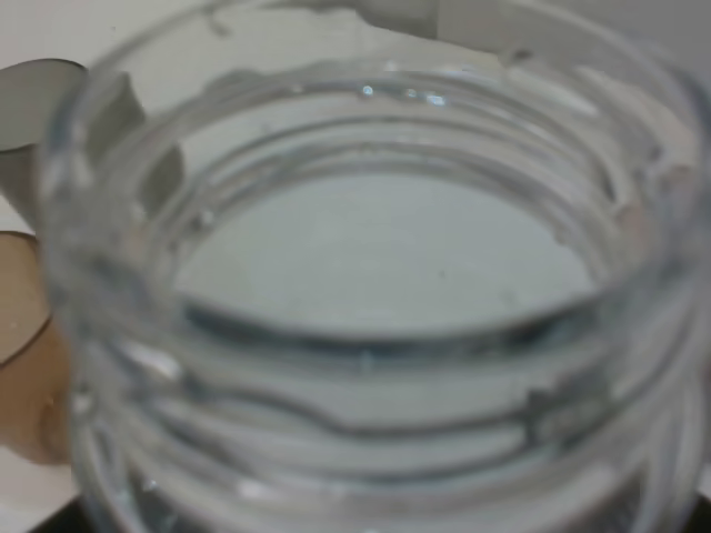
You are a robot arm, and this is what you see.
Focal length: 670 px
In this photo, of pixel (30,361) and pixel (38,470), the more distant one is pixel (38,470).
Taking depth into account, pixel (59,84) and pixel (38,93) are 11 millimeters apart.
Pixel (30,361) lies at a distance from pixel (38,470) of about 91 millimeters.
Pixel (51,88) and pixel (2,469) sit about 193 millimeters from each other.
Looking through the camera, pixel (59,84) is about 359 millimeters away.
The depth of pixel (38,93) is 356 millimeters.
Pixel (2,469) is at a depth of 323 millimeters.
